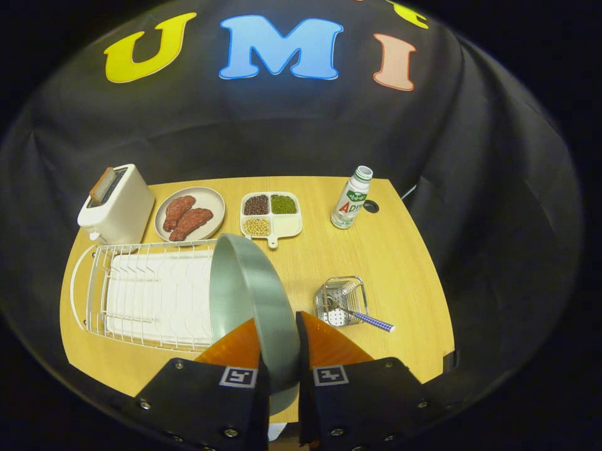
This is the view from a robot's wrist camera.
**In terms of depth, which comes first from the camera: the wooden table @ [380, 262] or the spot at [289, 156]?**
wooden table @ [380, 262]

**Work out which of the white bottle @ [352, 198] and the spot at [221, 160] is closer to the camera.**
white bottle @ [352, 198]

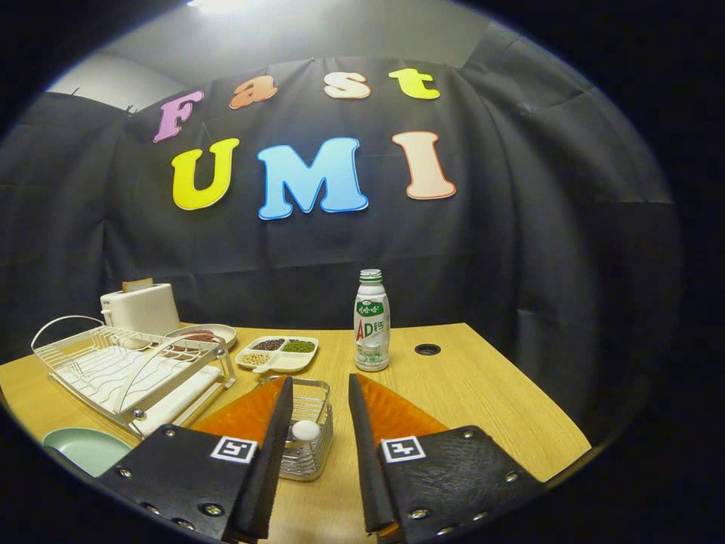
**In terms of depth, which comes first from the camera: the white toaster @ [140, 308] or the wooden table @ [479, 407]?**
wooden table

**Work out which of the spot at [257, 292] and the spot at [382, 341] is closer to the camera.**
spot at [382, 341]

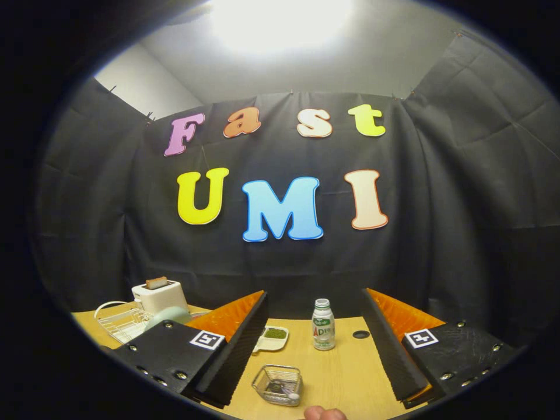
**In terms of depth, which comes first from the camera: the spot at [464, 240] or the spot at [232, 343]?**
spot at [232, 343]

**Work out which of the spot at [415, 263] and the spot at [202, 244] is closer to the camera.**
spot at [415, 263]

